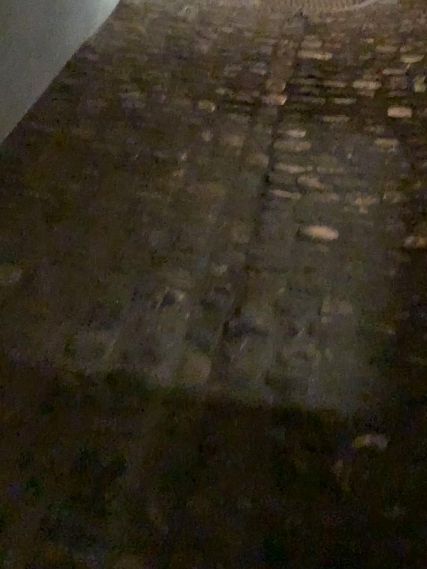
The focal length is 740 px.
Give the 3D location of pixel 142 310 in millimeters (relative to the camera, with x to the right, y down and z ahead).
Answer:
(-170, 62, 1799)

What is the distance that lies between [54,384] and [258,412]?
0.43m

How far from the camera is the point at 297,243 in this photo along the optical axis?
6.63 ft

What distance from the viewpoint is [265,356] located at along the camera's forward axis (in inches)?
66.4

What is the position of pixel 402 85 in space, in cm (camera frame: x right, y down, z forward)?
(75, -79, 288)

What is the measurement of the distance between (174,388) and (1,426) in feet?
1.16

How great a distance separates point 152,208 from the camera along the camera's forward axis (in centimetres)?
214

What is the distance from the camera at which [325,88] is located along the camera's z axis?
2.85 m

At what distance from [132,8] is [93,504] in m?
2.76

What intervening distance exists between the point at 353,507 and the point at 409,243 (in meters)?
0.86

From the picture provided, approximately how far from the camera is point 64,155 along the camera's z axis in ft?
7.70

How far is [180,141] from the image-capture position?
246cm

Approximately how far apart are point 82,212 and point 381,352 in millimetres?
933

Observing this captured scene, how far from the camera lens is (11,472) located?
142 centimetres

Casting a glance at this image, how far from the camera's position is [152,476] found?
1.43m

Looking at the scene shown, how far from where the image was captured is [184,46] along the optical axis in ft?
10.3

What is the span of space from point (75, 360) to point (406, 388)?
72 cm

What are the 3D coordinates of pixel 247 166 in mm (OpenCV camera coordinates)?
(110, -377, 2356)
